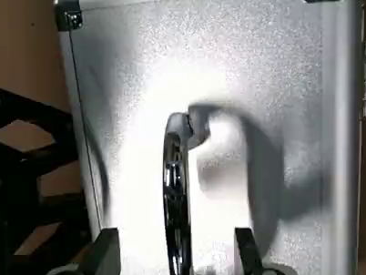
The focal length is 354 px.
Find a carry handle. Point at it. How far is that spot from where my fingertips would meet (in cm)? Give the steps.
Where the fingertips would meet: pixel (178, 242), depth ≈ 15.6 cm
Carry handle: pixel (175, 181), depth ≈ 14.7 cm
Ahead = object depth - fingertip depth = 14.7 - 15.6 = -0.9 cm
Right of the fingertips ≈ -0.1 cm
Down from the fingertips ≈ -2.8 cm
Total distance = √(ahead² + right² + down²) = √((-0.9)² + (-0.1)² + (-2.8)²) = 2.9 cm
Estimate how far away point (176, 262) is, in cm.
14.9
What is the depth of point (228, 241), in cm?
18.6
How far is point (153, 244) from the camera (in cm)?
20.7
